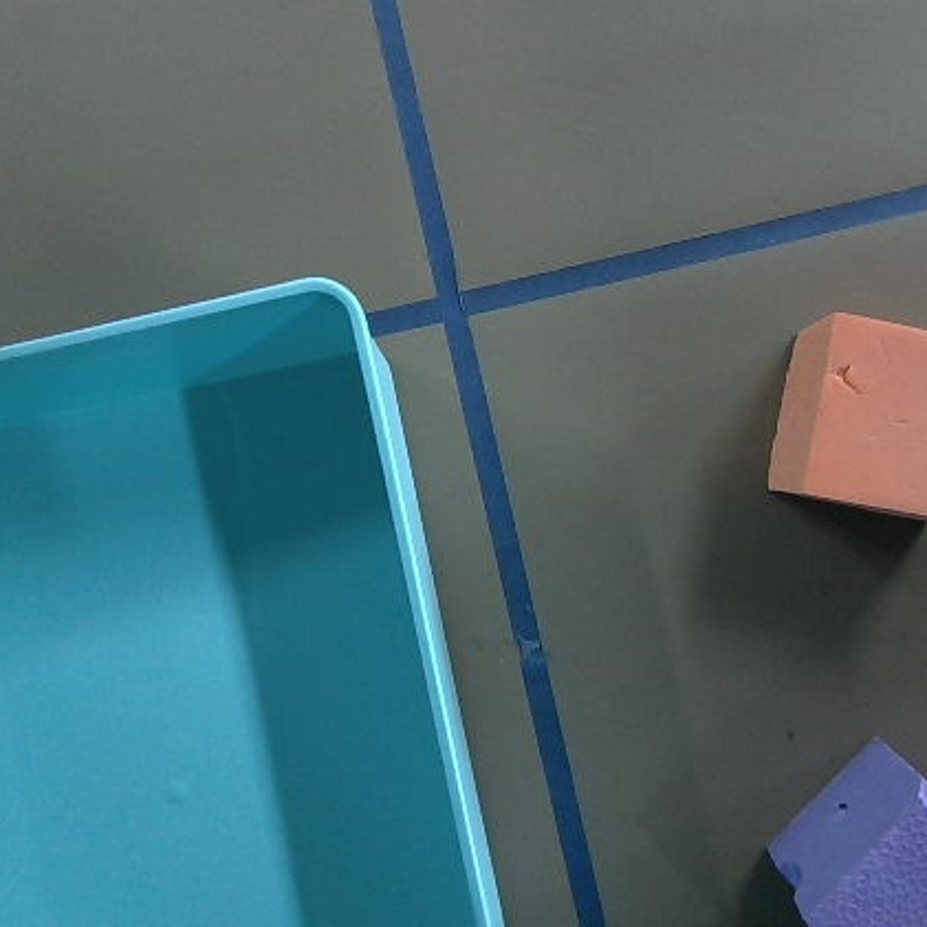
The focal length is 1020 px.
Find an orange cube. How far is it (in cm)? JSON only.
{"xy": [897, 410], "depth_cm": 33.1}
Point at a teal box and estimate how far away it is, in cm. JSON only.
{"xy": [133, 685], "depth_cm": 38.9}
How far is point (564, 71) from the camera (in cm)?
39.7
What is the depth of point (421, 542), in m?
0.349
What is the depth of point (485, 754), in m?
0.387
